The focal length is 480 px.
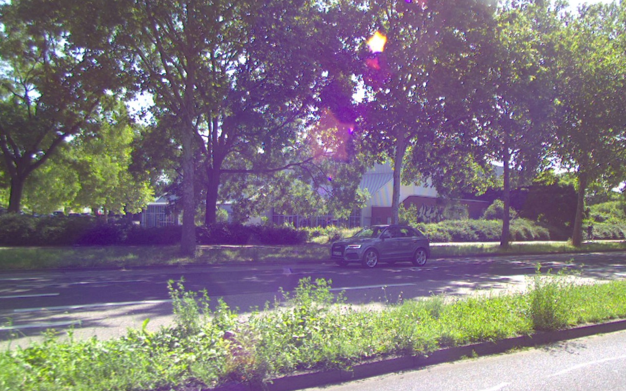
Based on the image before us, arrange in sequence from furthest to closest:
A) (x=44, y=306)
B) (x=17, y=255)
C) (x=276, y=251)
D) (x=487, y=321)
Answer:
1. (x=276, y=251)
2. (x=17, y=255)
3. (x=44, y=306)
4. (x=487, y=321)

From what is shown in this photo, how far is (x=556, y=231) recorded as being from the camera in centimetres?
5018

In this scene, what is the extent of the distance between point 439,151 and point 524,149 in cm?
876

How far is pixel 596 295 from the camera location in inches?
340

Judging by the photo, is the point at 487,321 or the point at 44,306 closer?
the point at 487,321

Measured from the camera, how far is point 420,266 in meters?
16.6

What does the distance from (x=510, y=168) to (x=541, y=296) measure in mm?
30662

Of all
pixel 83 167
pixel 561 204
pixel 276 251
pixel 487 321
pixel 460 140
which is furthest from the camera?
pixel 561 204

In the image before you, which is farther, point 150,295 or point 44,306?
point 150,295

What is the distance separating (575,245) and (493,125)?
34.6 feet

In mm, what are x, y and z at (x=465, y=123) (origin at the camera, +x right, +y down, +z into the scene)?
(8409, -3801, 27050)

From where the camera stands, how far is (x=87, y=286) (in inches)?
414

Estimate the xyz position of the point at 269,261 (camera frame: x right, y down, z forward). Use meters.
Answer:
(-1.73, 2.49, 18.90)

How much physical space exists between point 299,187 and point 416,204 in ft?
49.3

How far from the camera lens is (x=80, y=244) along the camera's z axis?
2000cm

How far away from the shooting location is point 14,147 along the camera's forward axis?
28853 millimetres

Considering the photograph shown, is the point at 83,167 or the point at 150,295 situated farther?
the point at 83,167

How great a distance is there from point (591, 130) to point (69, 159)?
115ft

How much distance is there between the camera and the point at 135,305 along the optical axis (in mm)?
8144

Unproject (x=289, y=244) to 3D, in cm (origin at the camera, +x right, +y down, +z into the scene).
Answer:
(-120, 246, 2495)

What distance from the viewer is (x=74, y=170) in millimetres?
37183

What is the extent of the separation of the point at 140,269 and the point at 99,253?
4.89 metres

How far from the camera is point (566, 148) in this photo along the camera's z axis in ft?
113
